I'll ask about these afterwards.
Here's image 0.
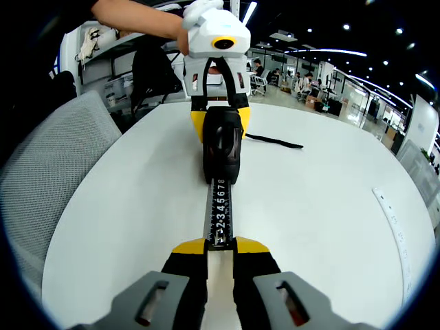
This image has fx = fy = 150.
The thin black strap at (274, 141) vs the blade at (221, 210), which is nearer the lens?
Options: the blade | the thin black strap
the blade
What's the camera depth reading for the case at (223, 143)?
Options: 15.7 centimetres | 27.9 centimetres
15.7 centimetres
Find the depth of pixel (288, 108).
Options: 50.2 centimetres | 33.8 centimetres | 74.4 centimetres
50.2 centimetres
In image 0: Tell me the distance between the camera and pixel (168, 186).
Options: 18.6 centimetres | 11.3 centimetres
18.6 centimetres
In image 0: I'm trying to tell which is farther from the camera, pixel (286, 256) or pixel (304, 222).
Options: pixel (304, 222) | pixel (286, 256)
pixel (304, 222)
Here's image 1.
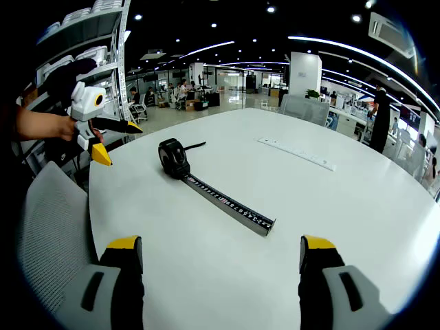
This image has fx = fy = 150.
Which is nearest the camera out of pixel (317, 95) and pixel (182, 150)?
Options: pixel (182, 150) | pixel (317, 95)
pixel (182, 150)
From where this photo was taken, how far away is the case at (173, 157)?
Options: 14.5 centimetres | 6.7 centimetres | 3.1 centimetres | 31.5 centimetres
31.5 centimetres
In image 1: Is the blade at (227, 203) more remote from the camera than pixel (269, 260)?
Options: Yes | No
Yes
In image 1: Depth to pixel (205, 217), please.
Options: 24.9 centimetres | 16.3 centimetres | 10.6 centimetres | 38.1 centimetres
24.9 centimetres
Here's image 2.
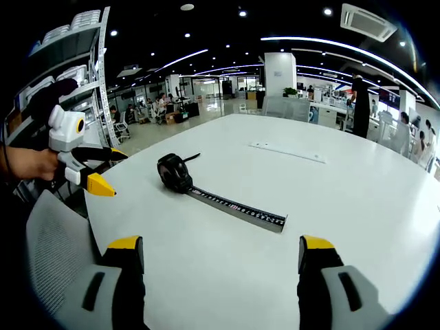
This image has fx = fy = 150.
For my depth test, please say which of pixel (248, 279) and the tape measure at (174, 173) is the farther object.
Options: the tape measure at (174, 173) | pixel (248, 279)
the tape measure at (174, 173)
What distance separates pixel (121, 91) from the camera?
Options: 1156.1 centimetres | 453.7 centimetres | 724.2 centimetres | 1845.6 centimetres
453.7 centimetres
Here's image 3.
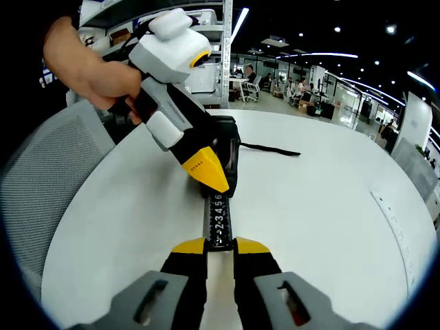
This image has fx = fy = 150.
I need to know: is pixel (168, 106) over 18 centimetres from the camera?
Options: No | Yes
No
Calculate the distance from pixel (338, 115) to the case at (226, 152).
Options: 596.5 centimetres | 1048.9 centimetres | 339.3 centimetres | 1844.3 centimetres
596.5 centimetres
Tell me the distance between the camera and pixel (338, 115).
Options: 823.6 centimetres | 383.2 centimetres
383.2 centimetres
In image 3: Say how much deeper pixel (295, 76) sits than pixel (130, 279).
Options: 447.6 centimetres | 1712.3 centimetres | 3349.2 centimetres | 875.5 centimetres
447.6 centimetres
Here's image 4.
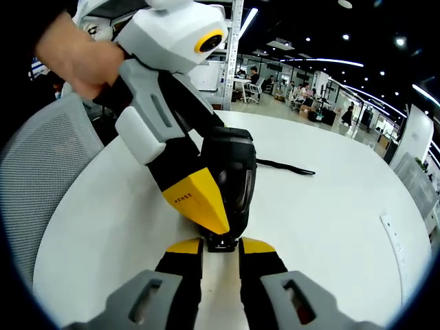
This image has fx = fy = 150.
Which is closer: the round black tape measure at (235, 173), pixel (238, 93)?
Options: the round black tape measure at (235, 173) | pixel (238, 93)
the round black tape measure at (235, 173)
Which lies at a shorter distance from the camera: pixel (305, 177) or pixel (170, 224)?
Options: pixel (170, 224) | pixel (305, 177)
pixel (170, 224)
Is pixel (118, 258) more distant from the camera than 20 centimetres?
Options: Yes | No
No
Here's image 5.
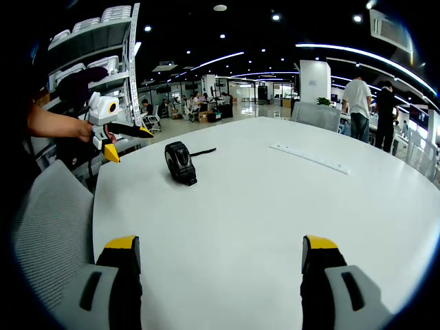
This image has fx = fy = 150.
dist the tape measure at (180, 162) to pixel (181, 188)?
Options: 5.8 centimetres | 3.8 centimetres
5.8 centimetres
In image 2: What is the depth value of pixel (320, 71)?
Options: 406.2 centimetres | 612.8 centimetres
406.2 centimetres
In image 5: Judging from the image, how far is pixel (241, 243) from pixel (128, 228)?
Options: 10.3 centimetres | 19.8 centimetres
19.8 centimetres
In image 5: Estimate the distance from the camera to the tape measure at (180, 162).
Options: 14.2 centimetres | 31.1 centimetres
31.1 centimetres
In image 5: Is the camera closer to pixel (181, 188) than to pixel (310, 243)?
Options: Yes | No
No
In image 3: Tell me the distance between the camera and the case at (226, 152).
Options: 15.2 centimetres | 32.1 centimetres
15.2 centimetres
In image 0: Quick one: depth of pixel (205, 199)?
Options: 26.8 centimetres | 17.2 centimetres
17.2 centimetres
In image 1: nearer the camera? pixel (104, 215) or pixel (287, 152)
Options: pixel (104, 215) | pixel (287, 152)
pixel (104, 215)
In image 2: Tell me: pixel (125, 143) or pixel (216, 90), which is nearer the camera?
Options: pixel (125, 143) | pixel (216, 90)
pixel (125, 143)
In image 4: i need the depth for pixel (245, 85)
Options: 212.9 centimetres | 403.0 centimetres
403.0 centimetres
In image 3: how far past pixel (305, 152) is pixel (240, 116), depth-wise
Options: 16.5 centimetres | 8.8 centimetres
16.5 centimetres
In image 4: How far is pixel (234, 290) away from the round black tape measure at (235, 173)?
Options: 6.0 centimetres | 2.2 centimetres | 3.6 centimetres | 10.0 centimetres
10.0 centimetres
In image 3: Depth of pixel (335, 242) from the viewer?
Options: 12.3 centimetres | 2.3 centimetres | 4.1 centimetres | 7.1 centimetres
12.3 centimetres
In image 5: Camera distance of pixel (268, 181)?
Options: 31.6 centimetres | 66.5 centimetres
31.6 centimetres
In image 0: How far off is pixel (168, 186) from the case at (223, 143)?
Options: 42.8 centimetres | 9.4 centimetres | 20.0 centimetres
9.4 centimetres
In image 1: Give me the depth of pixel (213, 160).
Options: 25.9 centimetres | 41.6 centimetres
41.6 centimetres
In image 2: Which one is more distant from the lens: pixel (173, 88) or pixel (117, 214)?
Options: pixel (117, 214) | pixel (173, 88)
pixel (173, 88)
